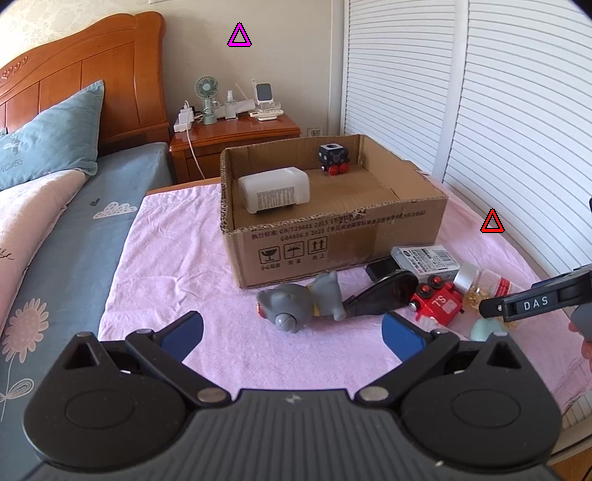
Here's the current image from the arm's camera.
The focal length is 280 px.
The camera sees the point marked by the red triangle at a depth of 21.0 in.
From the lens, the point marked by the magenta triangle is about 37.2 in away.
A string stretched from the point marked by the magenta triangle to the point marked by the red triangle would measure 47.9 in.
